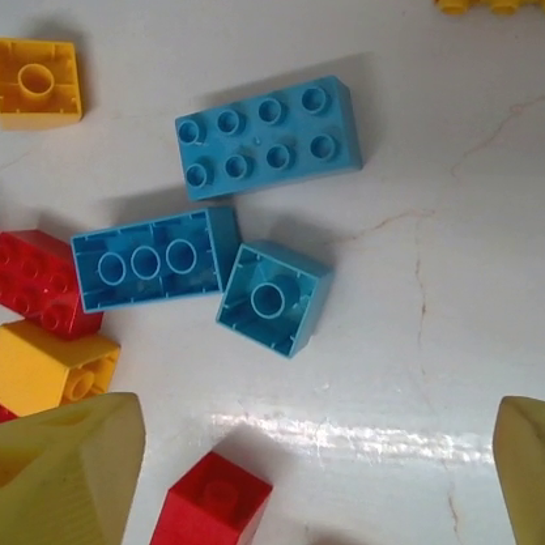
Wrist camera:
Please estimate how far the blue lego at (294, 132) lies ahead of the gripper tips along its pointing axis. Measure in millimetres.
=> Approximately 105 millimetres.
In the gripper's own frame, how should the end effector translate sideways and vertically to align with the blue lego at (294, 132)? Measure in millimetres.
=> Left: 9 millimetres; up: 25 millimetres.
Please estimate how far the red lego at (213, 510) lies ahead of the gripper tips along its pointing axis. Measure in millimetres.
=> Approximately 53 millimetres.
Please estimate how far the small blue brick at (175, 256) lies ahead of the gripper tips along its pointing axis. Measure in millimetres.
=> Approximately 101 millimetres.
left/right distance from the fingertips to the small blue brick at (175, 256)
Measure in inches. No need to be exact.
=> Left: 2 inches.
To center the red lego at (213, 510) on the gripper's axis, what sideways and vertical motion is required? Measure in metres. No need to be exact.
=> Left: 0.04 metres; down: 0.10 metres.
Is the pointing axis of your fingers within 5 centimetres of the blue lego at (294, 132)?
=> Yes.
